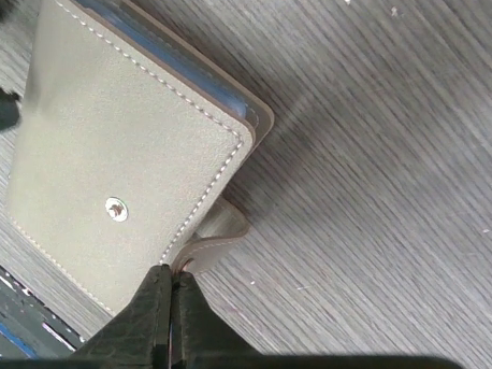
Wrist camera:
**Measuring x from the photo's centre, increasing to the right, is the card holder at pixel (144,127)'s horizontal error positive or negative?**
negative

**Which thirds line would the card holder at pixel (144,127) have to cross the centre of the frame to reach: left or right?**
right

